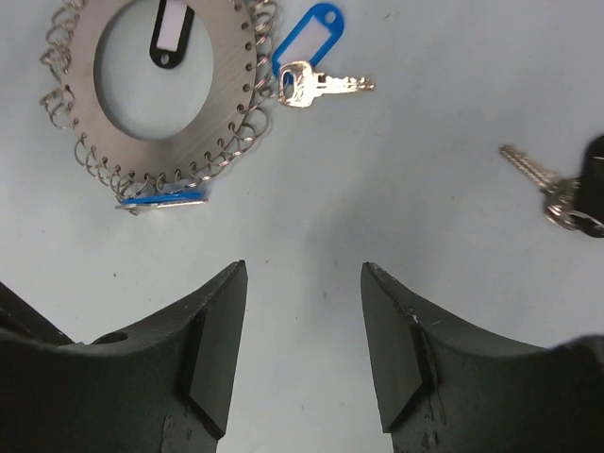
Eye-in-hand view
(1) Toward the black tag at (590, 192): must the blue loop-tagged key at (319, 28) shift left or right in the frame?
Solution: right
(2) If you start at the black tag and move toward the blue loop-tagged key in the picture, do you go down or up?
Solution: up
